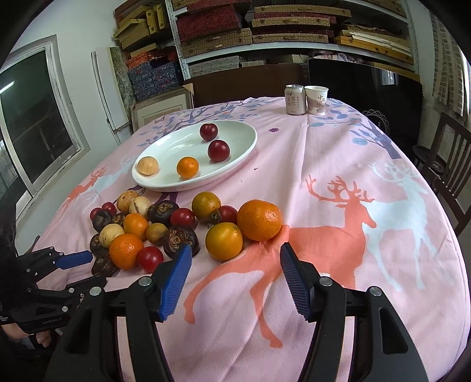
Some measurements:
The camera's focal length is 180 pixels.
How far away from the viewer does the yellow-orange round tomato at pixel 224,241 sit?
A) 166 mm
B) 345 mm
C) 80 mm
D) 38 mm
A
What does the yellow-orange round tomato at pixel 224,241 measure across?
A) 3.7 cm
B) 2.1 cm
A
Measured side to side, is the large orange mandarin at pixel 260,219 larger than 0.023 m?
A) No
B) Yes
B
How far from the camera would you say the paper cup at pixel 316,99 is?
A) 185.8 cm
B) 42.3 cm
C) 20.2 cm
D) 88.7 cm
B
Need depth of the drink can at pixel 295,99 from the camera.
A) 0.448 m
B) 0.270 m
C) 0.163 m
A
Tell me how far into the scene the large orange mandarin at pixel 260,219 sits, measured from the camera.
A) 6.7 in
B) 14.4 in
A
